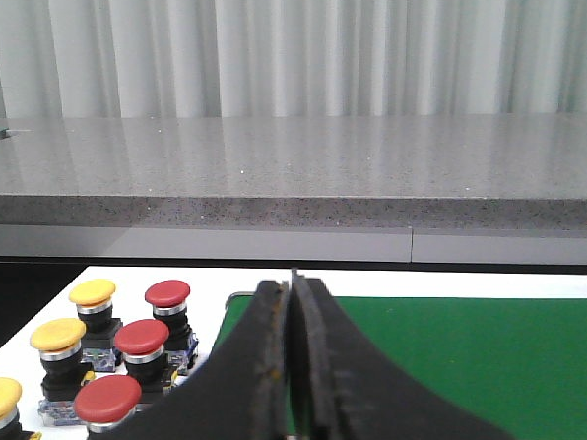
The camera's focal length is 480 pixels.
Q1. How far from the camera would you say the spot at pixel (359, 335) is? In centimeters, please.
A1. Looking through the camera, the spot at pixel (359, 335) is about 9.0 centimeters away.

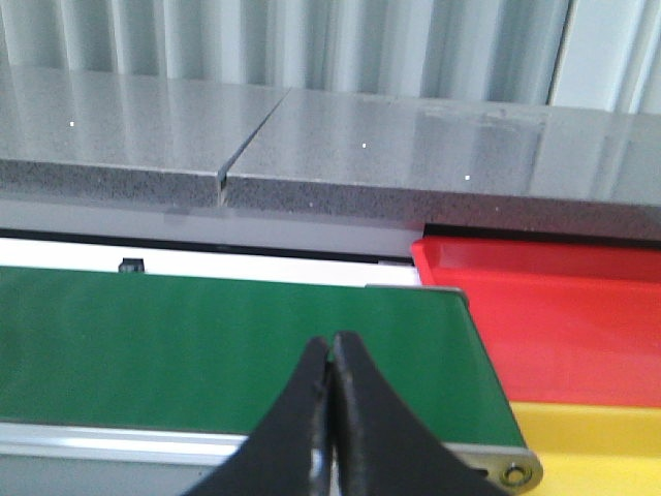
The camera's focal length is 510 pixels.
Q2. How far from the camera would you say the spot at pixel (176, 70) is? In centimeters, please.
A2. Looking through the camera, the spot at pixel (176, 70) is about 105.4 centimeters away.

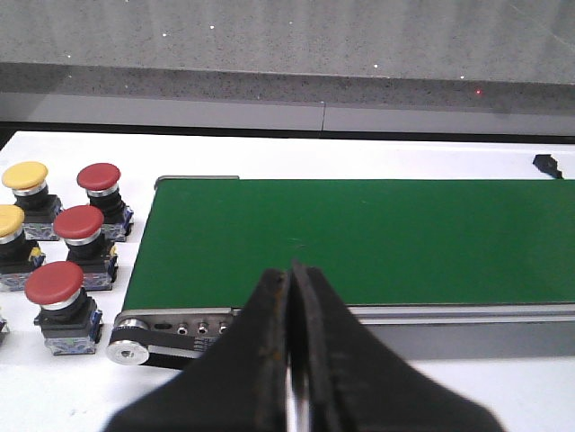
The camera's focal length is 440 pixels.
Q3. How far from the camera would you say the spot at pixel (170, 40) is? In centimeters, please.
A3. Looking through the camera, the spot at pixel (170, 40) is about 61.2 centimeters away.

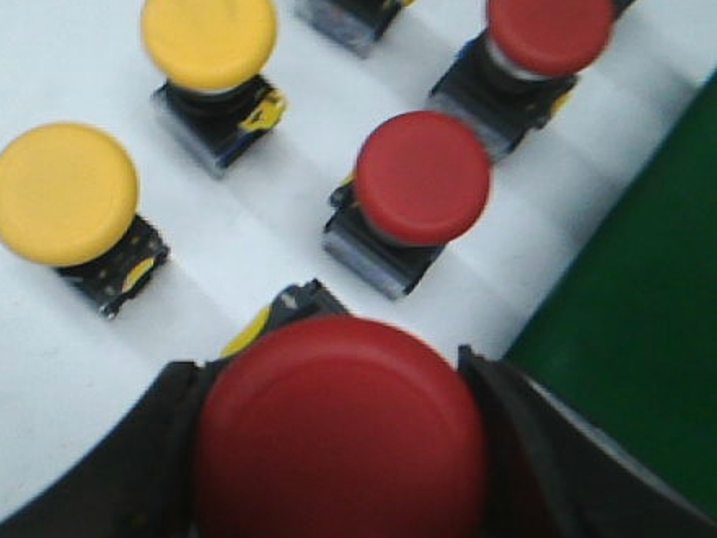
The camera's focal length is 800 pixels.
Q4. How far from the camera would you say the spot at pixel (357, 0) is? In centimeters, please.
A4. Looking through the camera, the spot at pixel (357, 0) is about 27.3 centimeters away.

